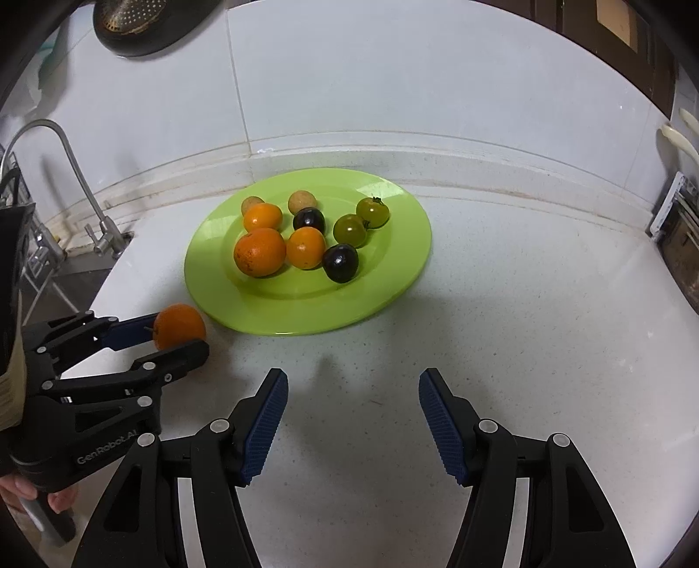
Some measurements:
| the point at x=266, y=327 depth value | 16.3 centimeters |
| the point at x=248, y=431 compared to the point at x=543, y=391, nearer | the point at x=248, y=431 |
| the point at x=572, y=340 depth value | 16.4 centimeters |
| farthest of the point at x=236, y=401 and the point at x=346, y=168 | the point at x=346, y=168 |
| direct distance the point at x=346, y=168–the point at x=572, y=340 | 29.3 centimeters |
